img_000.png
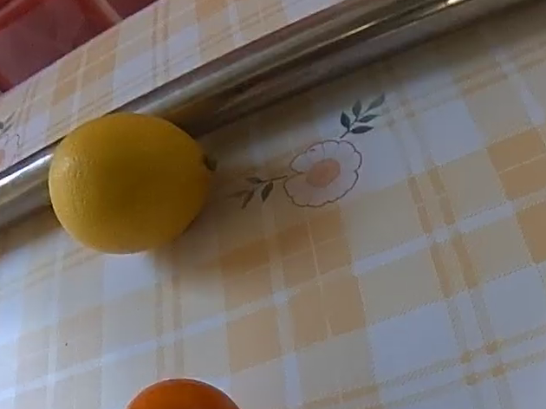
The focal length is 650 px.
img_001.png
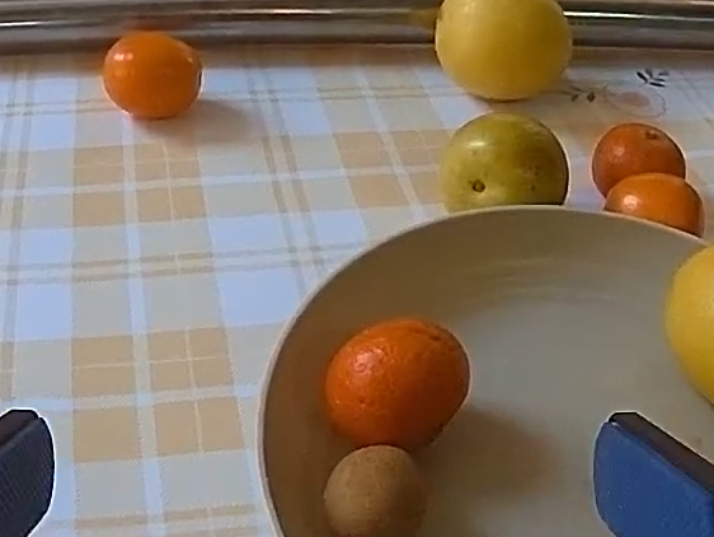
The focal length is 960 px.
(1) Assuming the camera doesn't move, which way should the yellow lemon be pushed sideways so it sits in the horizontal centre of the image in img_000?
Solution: Right
